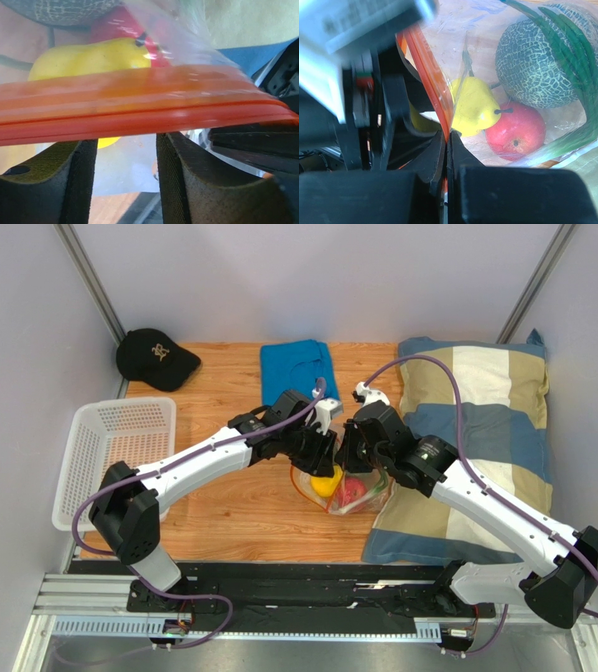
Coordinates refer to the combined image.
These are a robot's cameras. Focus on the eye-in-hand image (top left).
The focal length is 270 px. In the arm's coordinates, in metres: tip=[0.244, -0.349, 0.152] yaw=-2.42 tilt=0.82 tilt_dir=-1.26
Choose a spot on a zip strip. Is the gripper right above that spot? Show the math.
Zip strip: at (77, 112)
Where the gripper would land: (73, 86)
Offset right in the image ≈ -0.037 m
Offset up in the image ≈ 0.018 m, after correcting for the viewing angle (in raw pixels, the point is below the landing spot)
Image right, in the arm's axes = (cos(yaw), sin(yaw)) = (cos(-2.42), sin(-2.42)) = (-0.751, -0.661)
Image up, in the arm's axes = (-sin(yaw), cos(yaw)) = (0.661, -0.751)
Move = offset right × image right + offset up × image up = -0.037 × (-0.751, -0.661) + 0.018 × (0.661, -0.751) = (0.040, 0.011) m
New position = tip + move = (0.244, -0.349) + (0.040, 0.011) = (0.284, -0.338) m
Length of the move = √(0.040² + 0.011²) = 0.041 m
Lined up (within 0.02 m)? 0.041 ≥ 0.02, so no
